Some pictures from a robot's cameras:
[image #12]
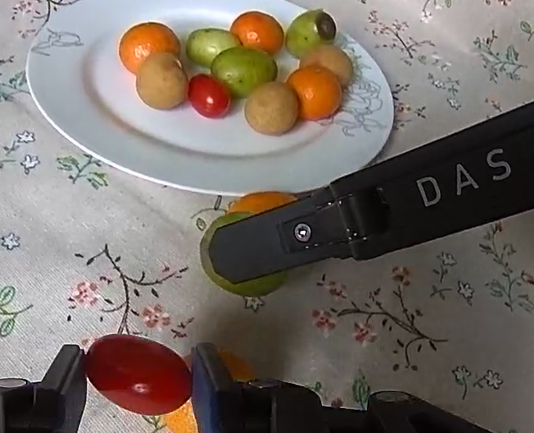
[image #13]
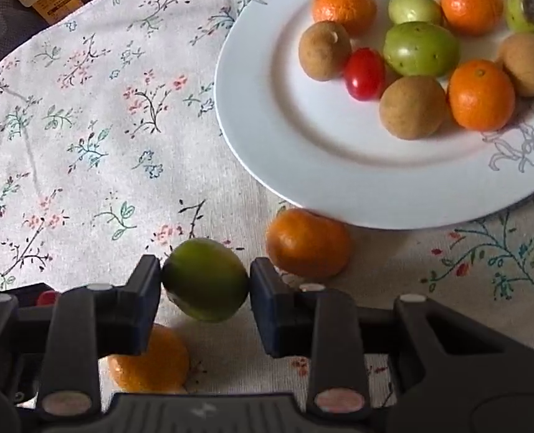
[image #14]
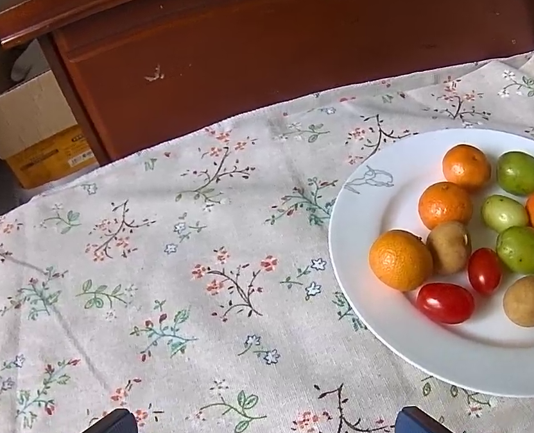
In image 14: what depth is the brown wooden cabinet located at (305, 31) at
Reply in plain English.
The distance from the camera to the brown wooden cabinet located at (305, 31) is 356 mm.
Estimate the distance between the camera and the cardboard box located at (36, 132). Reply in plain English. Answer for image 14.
As far as I can tell, the cardboard box located at (36, 132) is 480 mm from the camera.
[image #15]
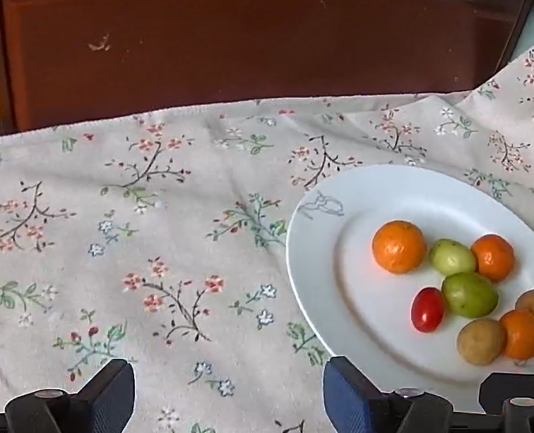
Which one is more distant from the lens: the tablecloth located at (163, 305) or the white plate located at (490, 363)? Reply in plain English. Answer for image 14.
Ranking the tablecloth located at (163, 305) and the white plate located at (490, 363) by depth, the farther comes out as the tablecloth.
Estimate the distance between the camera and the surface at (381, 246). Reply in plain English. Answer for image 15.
The surface at (381, 246) sits 305 mm from the camera.
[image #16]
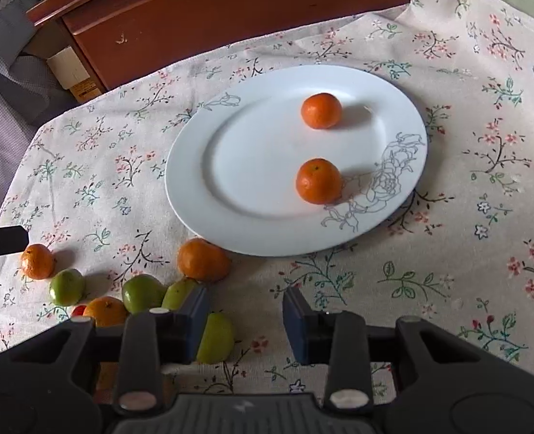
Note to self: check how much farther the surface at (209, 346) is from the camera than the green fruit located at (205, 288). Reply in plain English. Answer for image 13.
Behind the green fruit located at (205, 288), at a greater camera distance, sits the surface at (209, 346), by 57 mm.
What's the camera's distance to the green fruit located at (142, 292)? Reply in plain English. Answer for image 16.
The range from the camera to the green fruit located at (142, 292) is 212 mm.
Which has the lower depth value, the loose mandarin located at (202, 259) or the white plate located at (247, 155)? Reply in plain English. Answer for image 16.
Depth-wise, of the loose mandarin located at (202, 259) and the white plate located at (247, 155), the nearer is the loose mandarin.
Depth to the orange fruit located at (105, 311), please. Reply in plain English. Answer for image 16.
As far as I can tell, the orange fruit located at (105, 311) is 210 mm from the camera.
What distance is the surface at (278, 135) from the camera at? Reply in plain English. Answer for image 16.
The range from the camera to the surface at (278, 135) is 290 mm.
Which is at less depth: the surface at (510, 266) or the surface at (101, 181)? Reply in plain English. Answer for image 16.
Between the surface at (510, 266) and the surface at (101, 181), the one closer to the camera is the surface at (510, 266).
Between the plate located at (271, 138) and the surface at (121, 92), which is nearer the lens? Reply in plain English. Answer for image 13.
Out of the surface at (121, 92) and the plate located at (271, 138), closest to the camera is the plate located at (271, 138).
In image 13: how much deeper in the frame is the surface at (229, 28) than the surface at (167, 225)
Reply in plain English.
From the camera, the surface at (229, 28) is more distant than the surface at (167, 225) by 49 mm.
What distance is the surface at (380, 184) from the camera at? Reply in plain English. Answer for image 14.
As far as I can tell, the surface at (380, 184) is 307 mm from the camera.
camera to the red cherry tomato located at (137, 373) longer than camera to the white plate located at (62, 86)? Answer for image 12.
nope
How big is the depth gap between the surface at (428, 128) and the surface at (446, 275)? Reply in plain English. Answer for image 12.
Relative to the surface at (446, 275), the surface at (428, 128) is further back by 68 mm.
